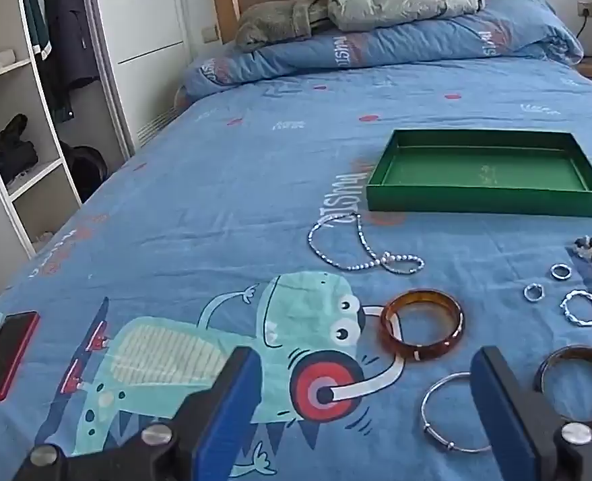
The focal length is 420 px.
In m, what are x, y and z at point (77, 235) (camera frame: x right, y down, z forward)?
(-0.420, -0.010, 0.711)

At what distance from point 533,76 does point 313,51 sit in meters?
0.781

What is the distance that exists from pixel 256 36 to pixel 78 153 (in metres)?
0.845

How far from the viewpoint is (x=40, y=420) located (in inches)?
13.73

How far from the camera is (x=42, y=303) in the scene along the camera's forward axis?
0.545 m

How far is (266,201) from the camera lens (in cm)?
60.7

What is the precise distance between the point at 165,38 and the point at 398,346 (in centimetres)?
196.7

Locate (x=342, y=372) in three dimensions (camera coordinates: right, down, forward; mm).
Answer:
(36, 109, 330)

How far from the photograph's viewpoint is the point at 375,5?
1.311 metres

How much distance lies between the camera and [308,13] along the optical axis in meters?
1.403

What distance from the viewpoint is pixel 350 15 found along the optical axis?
133.3cm

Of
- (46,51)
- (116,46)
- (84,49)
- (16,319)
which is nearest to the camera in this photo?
(16,319)

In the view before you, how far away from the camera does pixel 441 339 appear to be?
32.8cm

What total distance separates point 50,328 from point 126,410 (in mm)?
230

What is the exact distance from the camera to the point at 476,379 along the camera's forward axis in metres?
0.103

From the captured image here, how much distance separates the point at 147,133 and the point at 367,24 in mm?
1011

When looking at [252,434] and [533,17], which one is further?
[533,17]

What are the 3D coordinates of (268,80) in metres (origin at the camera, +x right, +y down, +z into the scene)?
(-0.122, -0.613, 1.515)

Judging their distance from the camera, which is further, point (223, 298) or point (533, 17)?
point (533, 17)

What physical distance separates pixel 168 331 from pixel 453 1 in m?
1.477

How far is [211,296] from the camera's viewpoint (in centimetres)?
44.9

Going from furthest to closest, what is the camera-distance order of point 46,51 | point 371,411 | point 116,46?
1. point 116,46
2. point 46,51
3. point 371,411

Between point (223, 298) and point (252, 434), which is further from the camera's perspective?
point (223, 298)
